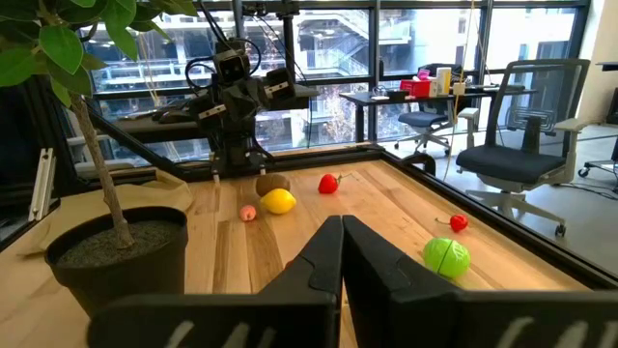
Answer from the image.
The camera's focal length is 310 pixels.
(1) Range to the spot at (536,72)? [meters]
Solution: 1.81 m
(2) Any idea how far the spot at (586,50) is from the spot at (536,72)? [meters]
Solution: 2.94 m
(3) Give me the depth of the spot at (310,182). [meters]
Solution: 0.68 m
